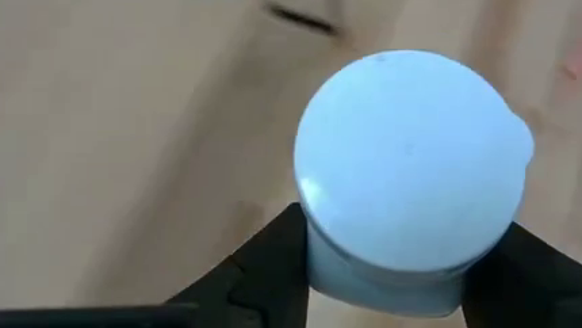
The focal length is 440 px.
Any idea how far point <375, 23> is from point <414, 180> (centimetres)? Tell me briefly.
Roughly 37.7 cm in a straight line.
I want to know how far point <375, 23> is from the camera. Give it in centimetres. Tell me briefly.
The depth is 41.9 cm.
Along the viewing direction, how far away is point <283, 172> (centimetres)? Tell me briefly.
Approximately 37.8 cm.
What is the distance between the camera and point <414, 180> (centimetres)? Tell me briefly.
It's 7.4 cm away.
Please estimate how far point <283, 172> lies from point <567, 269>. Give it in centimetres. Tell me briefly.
Close to 31.6 cm.
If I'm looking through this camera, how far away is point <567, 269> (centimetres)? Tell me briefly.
It's roughly 6.6 cm from the lens.
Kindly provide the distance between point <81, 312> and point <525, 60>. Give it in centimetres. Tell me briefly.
roughly 43.5 cm
